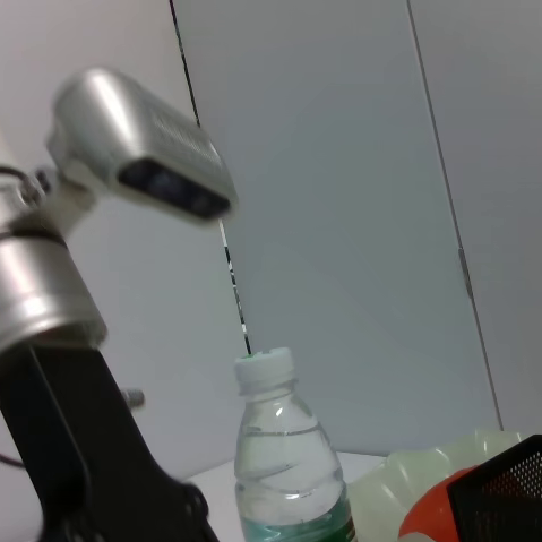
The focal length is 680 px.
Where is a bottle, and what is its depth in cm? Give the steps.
Position in the image: (285, 476)
Opposite edges: (234, 461), (330, 442)
Size in pixels = √((330 − 234)² + (461 − 442)²) = 98 px
True size ≈ 5.2 cm
Depth = focal length × true size / size in pixels = 680 × 5.2 / 98 = 36.1 cm
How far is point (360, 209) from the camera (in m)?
0.736
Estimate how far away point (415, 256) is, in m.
0.688
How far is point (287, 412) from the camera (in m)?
0.364
